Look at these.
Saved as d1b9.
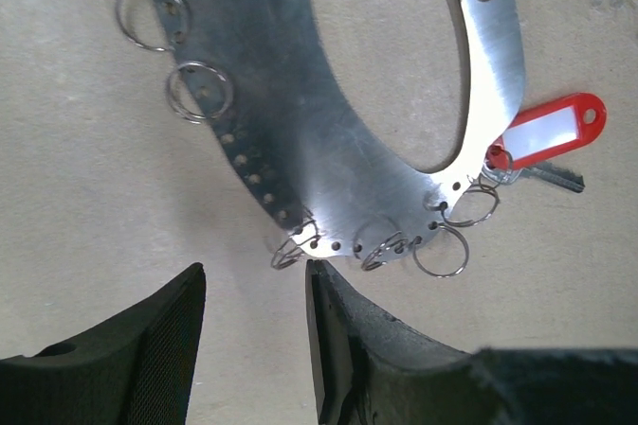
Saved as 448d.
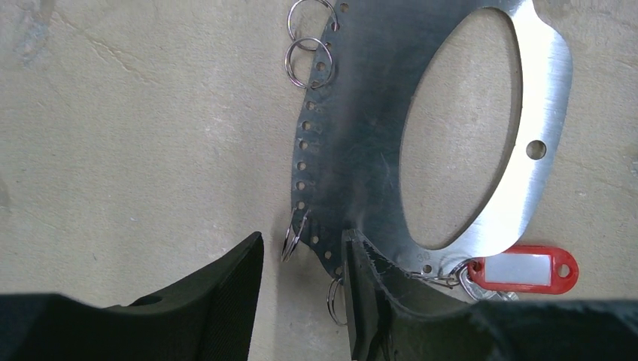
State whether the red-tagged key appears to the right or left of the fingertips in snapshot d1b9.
Right.
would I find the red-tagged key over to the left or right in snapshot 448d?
Right.
